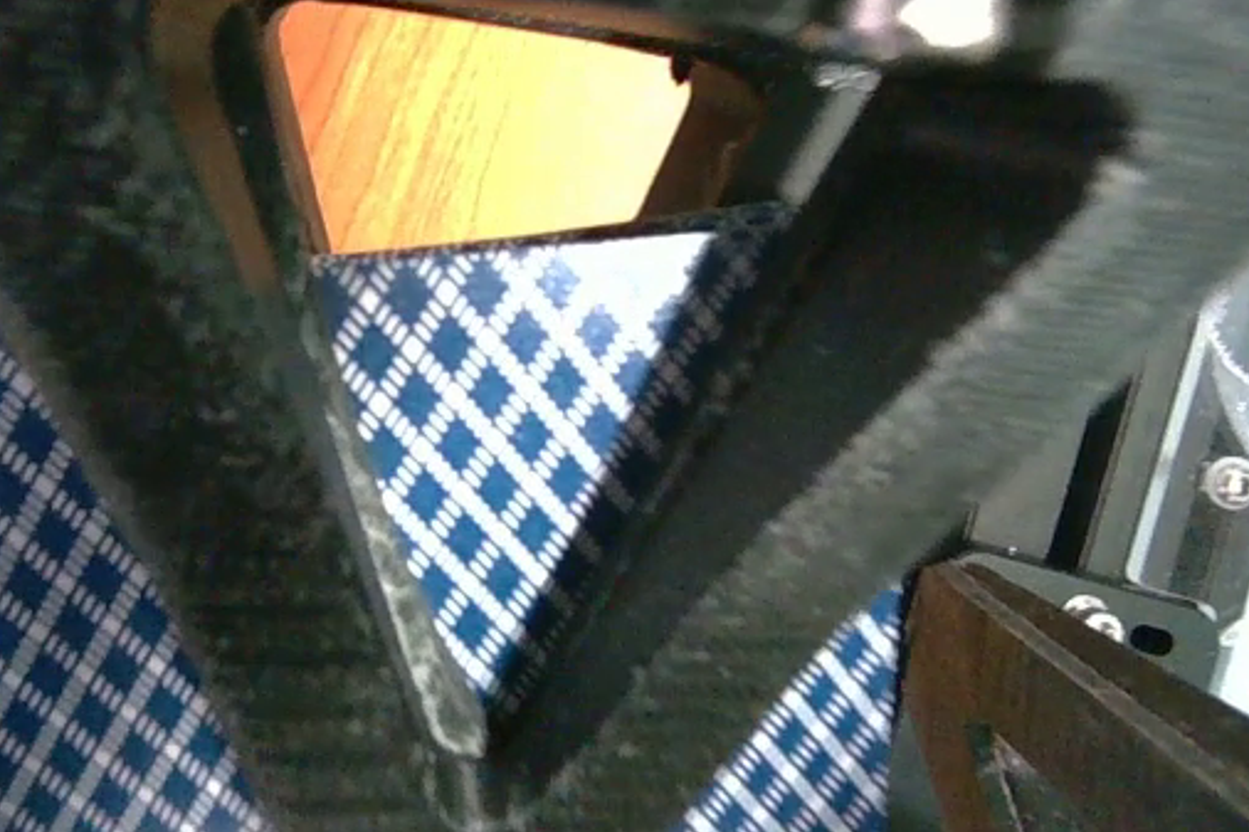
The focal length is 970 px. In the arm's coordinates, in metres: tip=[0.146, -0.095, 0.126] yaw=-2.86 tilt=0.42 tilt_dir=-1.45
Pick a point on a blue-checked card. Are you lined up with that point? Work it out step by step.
Blue-checked card: pixel (489, 425)
Going straight down, the gripper lands at: (513, 627)
Offset right in the picture ≈ -0.004 m
Offset up in the picture ≈ 0.026 m
Picture right, in the arm's axes = (cos(yaw), sin(yaw)) = (cos(-2.86), sin(-2.86)) = (-0.961, -0.278)
Picture up, in the arm's axes = (-sin(yaw), cos(yaw)) = (0.278, -0.961)
Move = offset right × picture right + offset up × picture up = -0.004 × (-0.961, -0.278) + 0.026 × (0.278, -0.961) = (0.011, -0.024) m
Goal = tip + move = (0.146, -0.095) + (0.011, -0.024) = (0.157, -0.119) m
Distance to move = √(0.011² + (-0.024)²) = 0.026 m
Lined up (within 0.02 m)? 0.026 ≥ 0.02, so no
